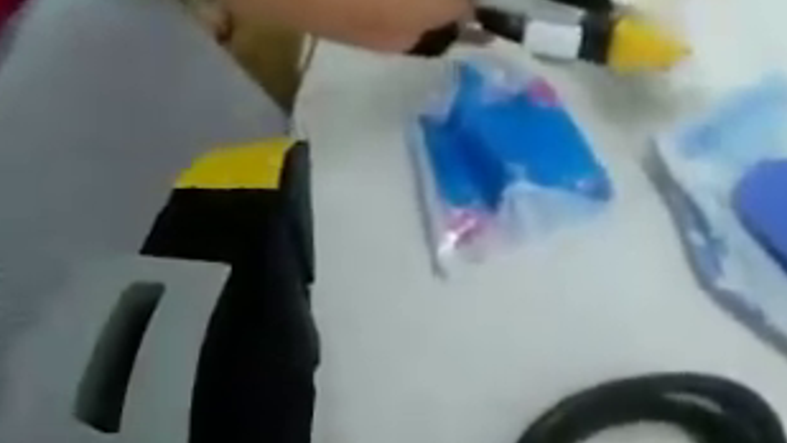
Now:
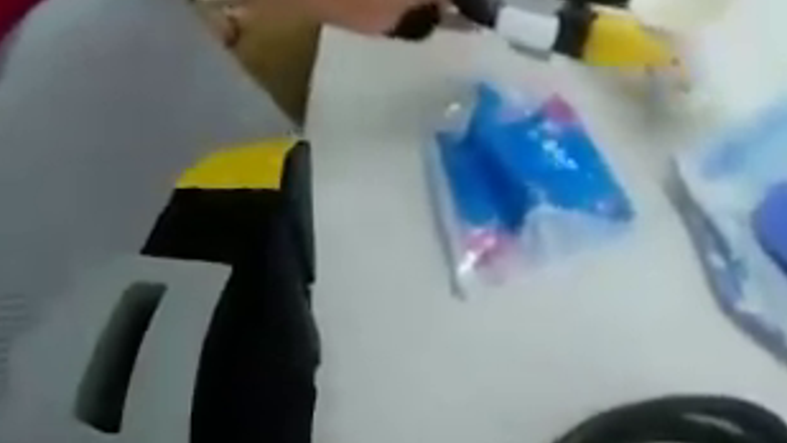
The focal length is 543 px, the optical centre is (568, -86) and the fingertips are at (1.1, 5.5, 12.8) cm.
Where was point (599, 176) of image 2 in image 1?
[580, 156]
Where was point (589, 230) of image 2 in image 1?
[568, 207]
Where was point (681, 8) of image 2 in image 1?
out of view
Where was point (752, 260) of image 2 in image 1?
[732, 239]
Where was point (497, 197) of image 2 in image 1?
[477, 176]
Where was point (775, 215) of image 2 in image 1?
[757, 195]
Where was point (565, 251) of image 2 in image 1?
[544, 228]
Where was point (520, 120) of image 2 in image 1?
[502, 102]
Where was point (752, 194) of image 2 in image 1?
[731, 172]
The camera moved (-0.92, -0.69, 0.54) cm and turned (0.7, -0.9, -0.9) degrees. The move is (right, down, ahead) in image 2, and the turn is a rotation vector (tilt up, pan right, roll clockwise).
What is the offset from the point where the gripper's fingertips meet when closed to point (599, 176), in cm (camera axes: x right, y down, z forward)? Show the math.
Same point in image 1: (580, 156)
Lens distortion: too large to triangulate
Estimated depth: about 29.1 cm
Right of the camera: about 1.8 cm
Down from the camera: about 15.4 cm
Offset = (right, down, depth) - fingertips = (1.8, 15.4, 29.1) - (1.1, 5.5, 12.8) = (0.7, 9.9, 16.3) cm
Between the fingers? no
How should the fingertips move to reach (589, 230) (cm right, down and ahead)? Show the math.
Same point in image 1: (568, 207)
Lens distortion: too large to triangulate
Estimated depth: about 24.4 cm
Right of the camera: about 1.1 cm
Down from the camera: about 16.2 cm
Offset = (right, down, depth) - fingertips = (1.1, 16.2, 24.4) - (1.1, 5.5, 12.8) = (0.0, 10.7, 11.6) cm
Between the fingers? no
